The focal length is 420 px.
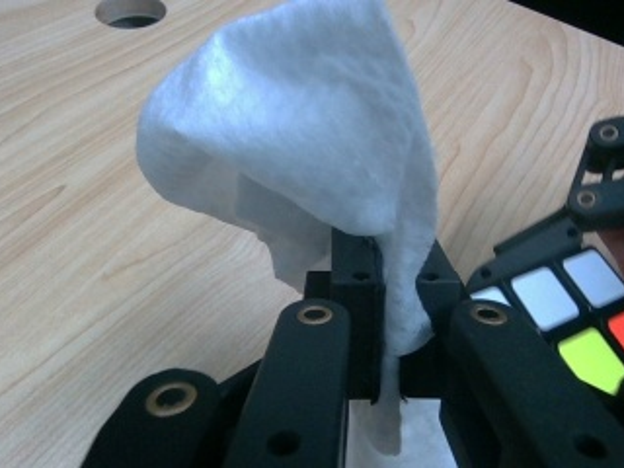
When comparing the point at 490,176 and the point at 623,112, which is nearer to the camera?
the point at 490,176

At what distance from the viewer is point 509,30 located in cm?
35.3

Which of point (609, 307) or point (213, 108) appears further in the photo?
point (609, 307)

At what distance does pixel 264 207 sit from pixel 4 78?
25.8 cm

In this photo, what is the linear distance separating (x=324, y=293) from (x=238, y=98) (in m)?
0.043

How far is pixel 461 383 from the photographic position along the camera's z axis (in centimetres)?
7.0

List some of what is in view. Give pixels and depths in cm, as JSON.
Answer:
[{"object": "white wipe", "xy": [314, 137], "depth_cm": 8.3}, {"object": "cube", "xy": [585, 322], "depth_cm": 10.4}]

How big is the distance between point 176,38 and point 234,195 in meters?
0.258

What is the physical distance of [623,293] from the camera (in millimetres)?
108

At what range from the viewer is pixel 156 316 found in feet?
0.609

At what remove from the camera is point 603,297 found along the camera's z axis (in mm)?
108

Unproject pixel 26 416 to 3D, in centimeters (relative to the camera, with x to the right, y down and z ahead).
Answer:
(-10.4, 6.7, 16.1)

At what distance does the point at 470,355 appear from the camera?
63mm

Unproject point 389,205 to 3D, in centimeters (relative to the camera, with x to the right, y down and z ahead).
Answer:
(1.6, -0.6, 8.6)

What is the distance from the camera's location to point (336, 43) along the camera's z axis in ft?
0.258

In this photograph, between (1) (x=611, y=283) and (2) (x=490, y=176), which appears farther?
(2) (x=490, y=176)

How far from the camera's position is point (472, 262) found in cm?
21.2

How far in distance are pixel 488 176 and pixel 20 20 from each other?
1.095ft
